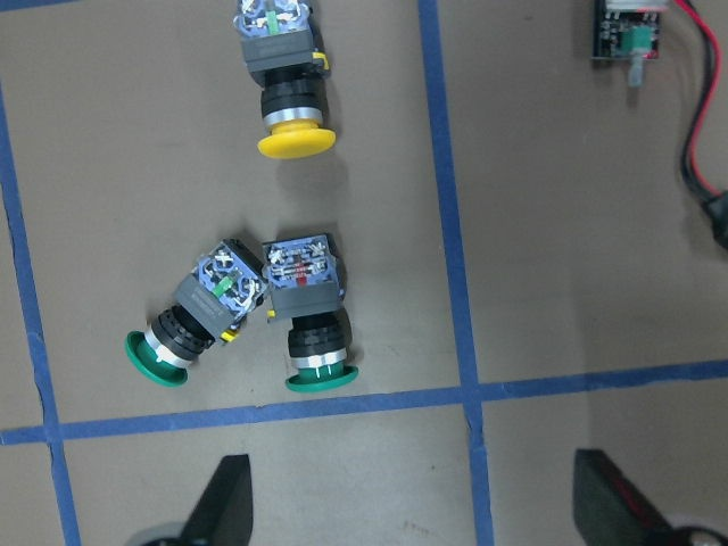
* **the green-capped button seen at [192, 314] / point [319, 77] distance (millimetres):** 137
* **3D dist point [578, 154] to point [246, 39] (millimetres):** 178
* **more distant of the green-capped button seen at [192, 314] / point [54, 468]:** point [54, 468]
* **point [246, 39] z-depth (millimetres):** 250
* **true distance point [337, 208] to point [569, 212] (millimetres):** 124
* **point [569, 212] depth from viewpoint (millimetres):** 281
* **camera depth of point [578, 154] (millimetres):** 278
* **Euclidean distance point [23, 131] to point [54, 468] (millimetres):** 193
